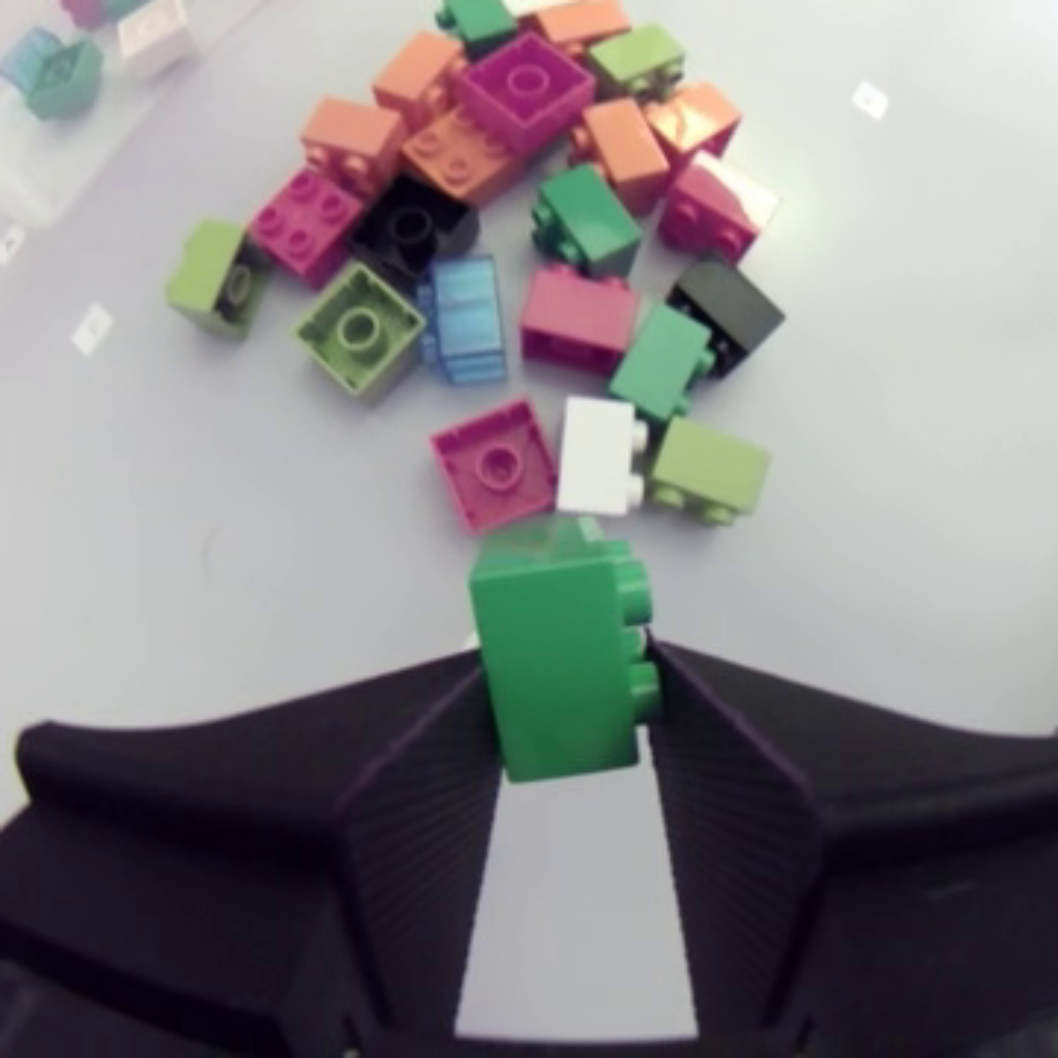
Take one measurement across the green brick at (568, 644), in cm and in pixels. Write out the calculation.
Actual span ~ 2.4 cm
Edge pixels: (482, 658), (645, 633)
Span in the image = sqrt((645 - 482)**2 + (658 - 633)**2) = 165 px
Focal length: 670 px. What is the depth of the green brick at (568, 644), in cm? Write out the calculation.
Depth = focal length * actual span / span in the image = 670 * 2.4 / 165 = 9.7 cm
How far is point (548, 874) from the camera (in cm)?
19.8
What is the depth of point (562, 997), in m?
0.192
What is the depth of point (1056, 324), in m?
0.237
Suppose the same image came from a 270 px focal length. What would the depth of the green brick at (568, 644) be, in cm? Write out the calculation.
Depth = focal length * actual span / span in the image = 270 * 2.4 / 165 = 3.9 cm
